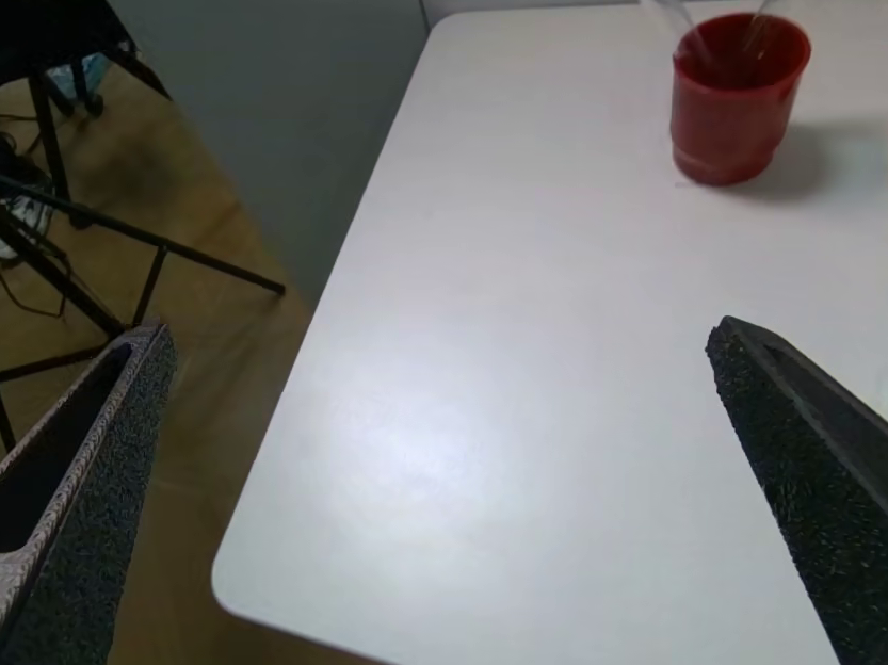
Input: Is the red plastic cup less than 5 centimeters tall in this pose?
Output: No
